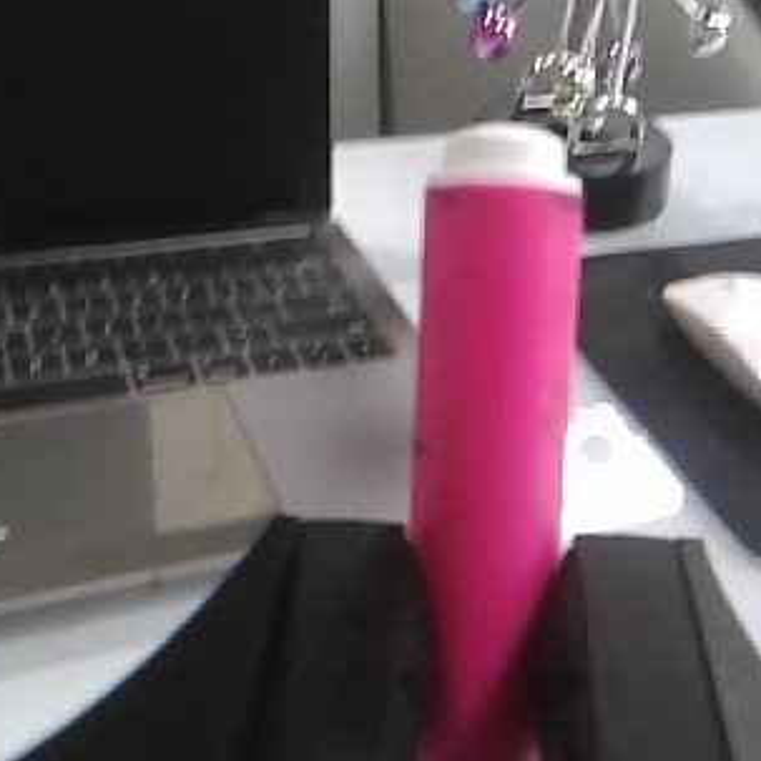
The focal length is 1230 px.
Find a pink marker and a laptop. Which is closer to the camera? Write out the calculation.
Pink marker: at (501, 267), depth ≈ 10.3 cm
Laptop: at (38, 325), depth ≈ 46.4 cm
Compare the depths: 10.3 < 46.4
Closer to the camera: pink marker
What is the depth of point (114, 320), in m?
0.474
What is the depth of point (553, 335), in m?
0.106
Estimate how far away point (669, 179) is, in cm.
67.6
